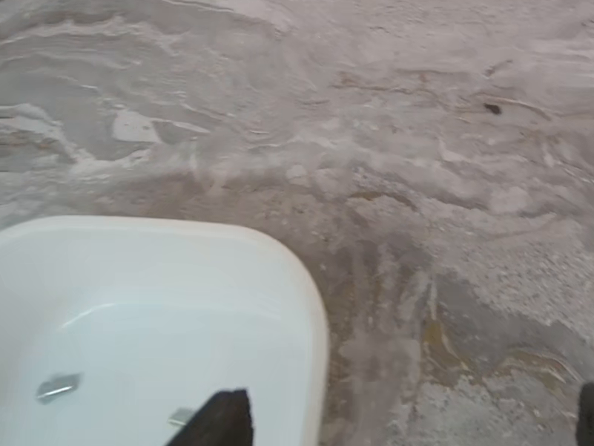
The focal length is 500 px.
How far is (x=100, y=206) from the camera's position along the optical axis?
0.329 m

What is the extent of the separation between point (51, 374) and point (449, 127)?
0.789ft

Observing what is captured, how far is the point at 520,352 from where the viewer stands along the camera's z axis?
0.809ft

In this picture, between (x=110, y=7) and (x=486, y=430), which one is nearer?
(x=486, y=430)

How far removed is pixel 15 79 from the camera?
1.261ft

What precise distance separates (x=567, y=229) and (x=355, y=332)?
13.0 centimetres

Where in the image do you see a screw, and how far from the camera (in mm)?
(58, 387), 285 mm

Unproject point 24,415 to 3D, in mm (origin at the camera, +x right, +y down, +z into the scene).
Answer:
(-118, 78, 284)

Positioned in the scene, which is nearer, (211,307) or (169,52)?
(211,307)

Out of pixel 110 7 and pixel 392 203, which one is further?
pixel 110 7

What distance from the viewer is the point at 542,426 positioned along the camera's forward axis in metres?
0.232

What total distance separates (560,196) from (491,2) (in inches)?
6.24

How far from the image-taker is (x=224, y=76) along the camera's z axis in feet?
1.165

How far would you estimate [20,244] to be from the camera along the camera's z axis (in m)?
0.251

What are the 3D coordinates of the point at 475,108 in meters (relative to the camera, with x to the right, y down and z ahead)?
(0.117, -0.069, 0.306)

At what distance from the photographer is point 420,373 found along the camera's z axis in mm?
254

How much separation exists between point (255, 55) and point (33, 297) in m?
0.184

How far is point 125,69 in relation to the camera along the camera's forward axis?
1.223ft
